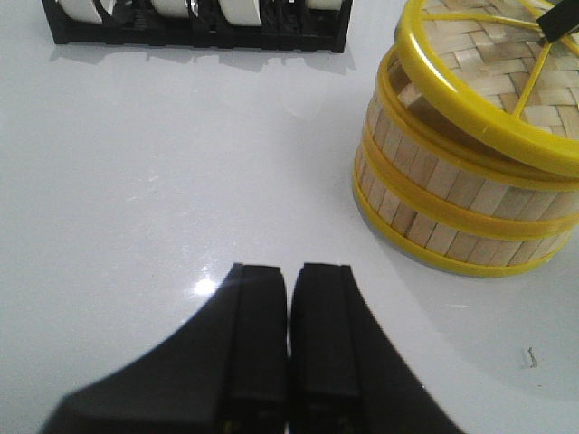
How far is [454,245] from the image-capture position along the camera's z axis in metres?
0.38

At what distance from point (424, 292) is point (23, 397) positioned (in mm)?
311

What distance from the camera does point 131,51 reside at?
0.61 m

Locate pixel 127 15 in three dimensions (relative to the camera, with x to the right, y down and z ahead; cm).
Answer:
(-22.8, -25.3, 62.5)

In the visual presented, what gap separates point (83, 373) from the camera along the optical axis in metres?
0.31

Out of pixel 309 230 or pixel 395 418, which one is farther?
pixel 309 230

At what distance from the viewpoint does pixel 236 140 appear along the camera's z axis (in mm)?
501

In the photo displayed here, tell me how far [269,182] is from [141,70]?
25.6cm

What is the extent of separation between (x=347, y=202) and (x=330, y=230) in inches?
1.67

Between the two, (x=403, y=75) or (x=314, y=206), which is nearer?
(x=403, y=75)

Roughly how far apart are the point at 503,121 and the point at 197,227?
26.6 centimetres

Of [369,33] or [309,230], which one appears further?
[369,33]

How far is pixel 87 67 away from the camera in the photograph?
1.882 ft

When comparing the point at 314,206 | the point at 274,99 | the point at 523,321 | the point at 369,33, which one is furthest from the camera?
the point at 369,33

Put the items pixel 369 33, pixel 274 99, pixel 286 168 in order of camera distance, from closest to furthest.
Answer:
1. pixel 286 168
2. pixel 274 99
3. pixel 369 33

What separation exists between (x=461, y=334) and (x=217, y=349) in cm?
33.0

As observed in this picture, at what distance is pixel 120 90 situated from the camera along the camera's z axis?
54.5cm

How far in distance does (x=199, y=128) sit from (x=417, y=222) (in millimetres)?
268

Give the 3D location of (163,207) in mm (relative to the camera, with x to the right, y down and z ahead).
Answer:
(-121, 10, 423)

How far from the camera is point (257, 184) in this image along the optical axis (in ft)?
1.50

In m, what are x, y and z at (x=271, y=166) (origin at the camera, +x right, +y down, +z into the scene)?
(-0.020, -0.032, 0.477)

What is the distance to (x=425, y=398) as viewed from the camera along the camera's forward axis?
72 mm

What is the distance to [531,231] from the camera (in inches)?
13.91
